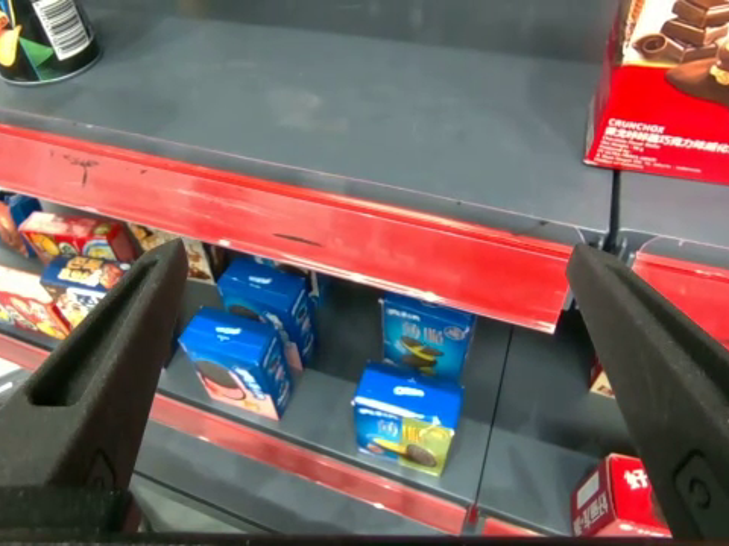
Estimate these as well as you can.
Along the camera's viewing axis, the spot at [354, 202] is 9 in out.
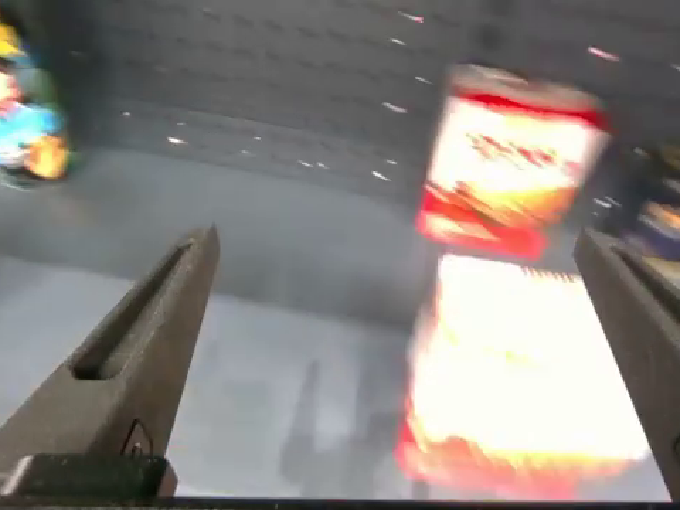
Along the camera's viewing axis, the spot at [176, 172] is 19 in out.
